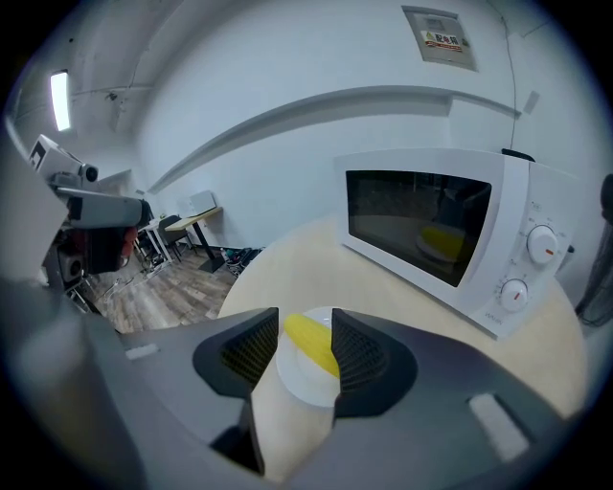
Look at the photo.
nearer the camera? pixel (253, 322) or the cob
Pixel (253, 322).
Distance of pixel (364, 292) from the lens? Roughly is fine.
About 27 cm.
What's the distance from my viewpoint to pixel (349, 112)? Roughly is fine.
About 83 cm.
